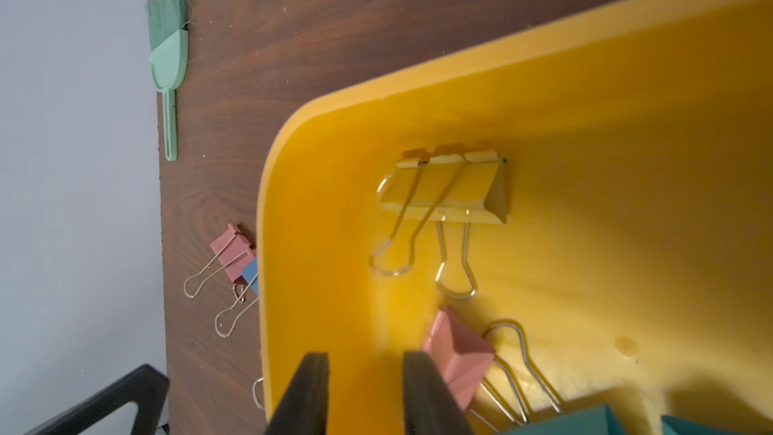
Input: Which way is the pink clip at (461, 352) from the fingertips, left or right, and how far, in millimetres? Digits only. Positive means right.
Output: 42
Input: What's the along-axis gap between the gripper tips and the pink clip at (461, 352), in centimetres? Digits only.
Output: 3.1
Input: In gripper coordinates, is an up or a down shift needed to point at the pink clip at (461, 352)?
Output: down
